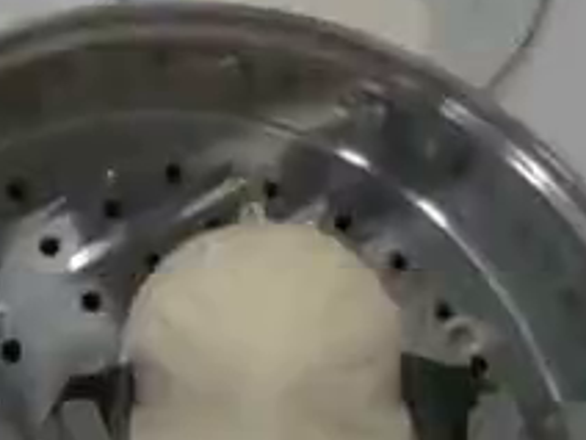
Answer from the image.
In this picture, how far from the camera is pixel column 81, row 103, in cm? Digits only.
29.3

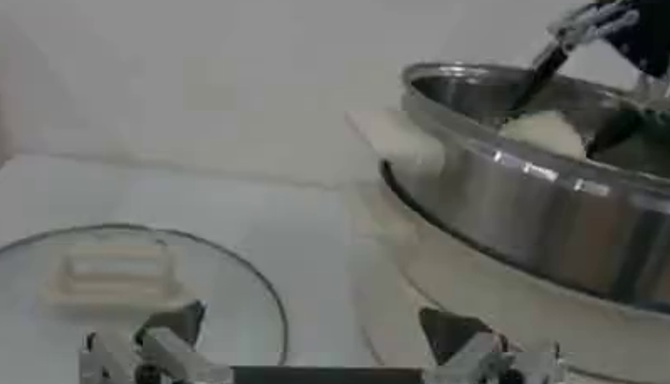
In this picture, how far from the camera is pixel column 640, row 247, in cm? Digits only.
29.9

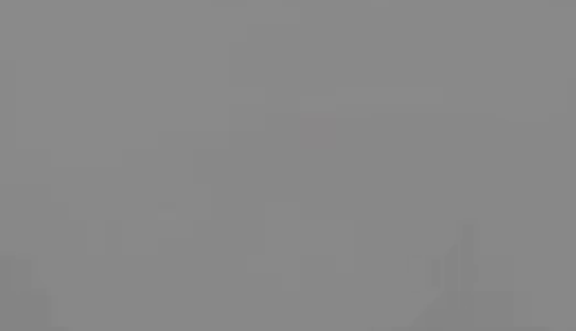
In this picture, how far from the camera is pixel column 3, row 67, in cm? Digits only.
60.2

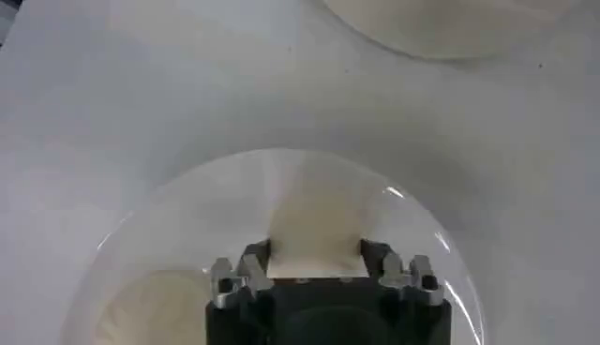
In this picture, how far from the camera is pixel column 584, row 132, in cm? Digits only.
27.5

